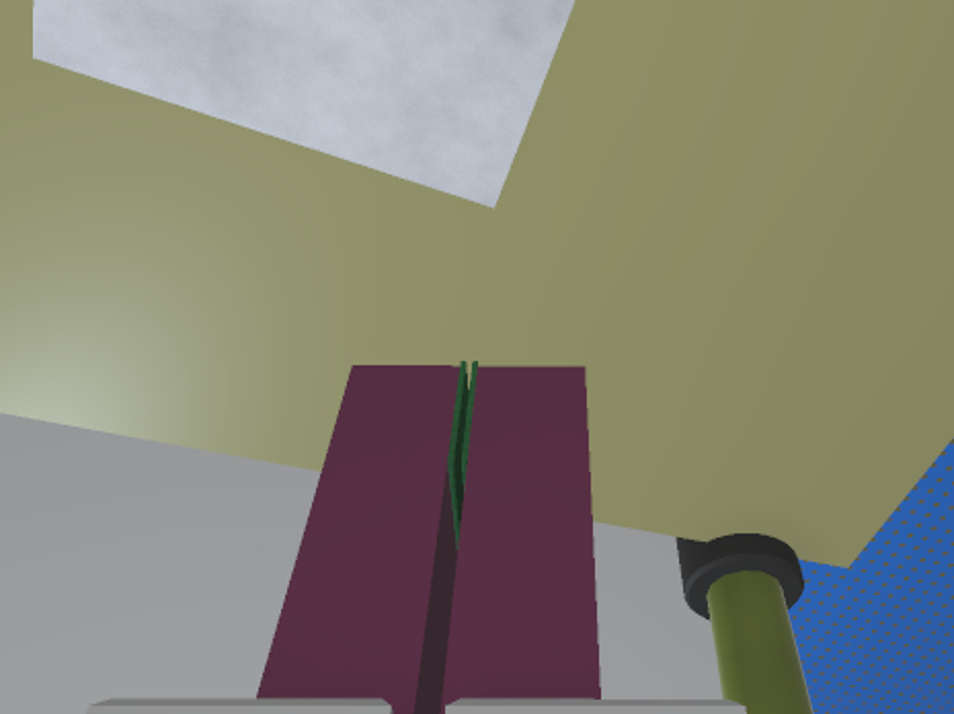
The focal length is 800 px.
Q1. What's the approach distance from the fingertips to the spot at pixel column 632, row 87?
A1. Estimated 29.5 cm.

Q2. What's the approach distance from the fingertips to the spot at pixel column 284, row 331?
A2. Estimated 29.1 cm.

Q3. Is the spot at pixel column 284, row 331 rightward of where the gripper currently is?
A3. No

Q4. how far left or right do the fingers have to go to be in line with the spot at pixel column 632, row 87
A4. 5.0 cm to the right, approximately.

